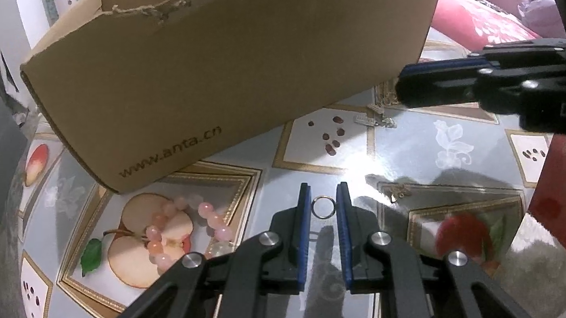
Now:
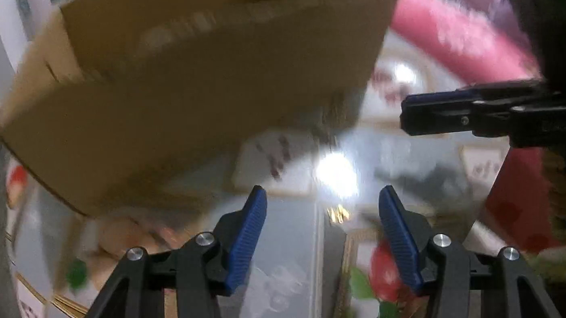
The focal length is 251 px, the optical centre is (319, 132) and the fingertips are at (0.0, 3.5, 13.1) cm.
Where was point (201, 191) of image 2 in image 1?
[247, 166]
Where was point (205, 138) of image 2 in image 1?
[255, 107]
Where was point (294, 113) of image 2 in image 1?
[347, 93]
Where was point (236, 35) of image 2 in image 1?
out of view
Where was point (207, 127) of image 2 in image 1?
[259, 92]
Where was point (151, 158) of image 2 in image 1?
[195, 123]
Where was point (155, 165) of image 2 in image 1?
[198, 135]
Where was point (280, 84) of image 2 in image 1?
[335, 52]
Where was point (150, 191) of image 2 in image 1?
[190, 165]
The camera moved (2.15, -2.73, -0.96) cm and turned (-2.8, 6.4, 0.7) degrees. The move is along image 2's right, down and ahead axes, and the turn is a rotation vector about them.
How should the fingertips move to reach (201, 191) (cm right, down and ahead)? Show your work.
In image 1: (247, 166)
Lens distortion: too large to triangulate
Depth by eye ~ 16.9 cm
Right of the camera ~ -8.8 cm
Down from the camera ~ 4.4 cm
From the fingertips = (right, down, depth) - fingertips = (-8.8, 4.4, 16.9) - (0.0, 3.5, 13.1) = (-8.8, 0.9, 3.8) cm
Would the fingertips close on that exact spot? no
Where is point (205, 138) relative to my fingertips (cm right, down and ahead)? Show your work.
In image 1: (255, 107)
Lens distortion: small
Without the rotation = (255, 107) rotated by (2.8, -6.4, -0.7) degrees = (223, 94)
Parallax in y = 94 - 138 = -44 px
Pixels from centre = 94 - 132 = -38 px
Depth = (focal length * move down - pixels from centre * move ahead) / parallax = (251 * (-2.73) - (-38) * (-0.96)) / (-44) = (-685.23 - 36.48) / (-44) = -721.71 / (-44) = 16.4 cm
Right of the camera ~ -8.1 cm
Down from the camera ~ 0.4 cm
From the fingertips = (right, down, depth) - fingertips = (-8.1, 0.4, 16.4) - (0.0, 3.5, 13.1) = (-8.1, -3.1, 3.3) cm
Would the fingertips close on that exact spot? no
